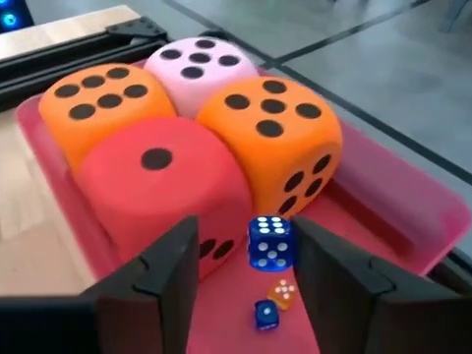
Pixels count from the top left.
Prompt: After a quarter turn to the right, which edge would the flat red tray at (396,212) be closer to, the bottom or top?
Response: bottom

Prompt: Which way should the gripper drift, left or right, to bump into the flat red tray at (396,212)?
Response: right

